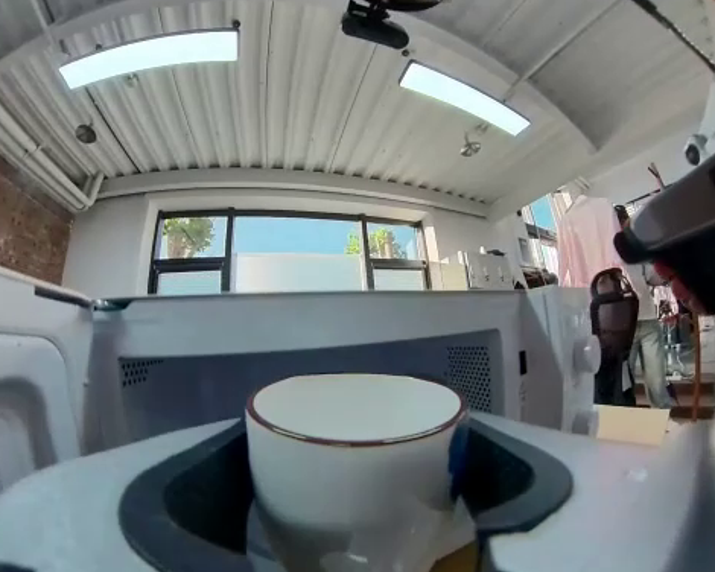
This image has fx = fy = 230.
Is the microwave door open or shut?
Open
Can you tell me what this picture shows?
A cup is held up close to the camera in front of a microwave, in a room with windows and long ceiling lights.
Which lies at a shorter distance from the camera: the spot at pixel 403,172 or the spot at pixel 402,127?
spot at pixel 402,127
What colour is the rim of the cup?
Brown
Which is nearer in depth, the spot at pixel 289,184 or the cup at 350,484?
cup at 350,484
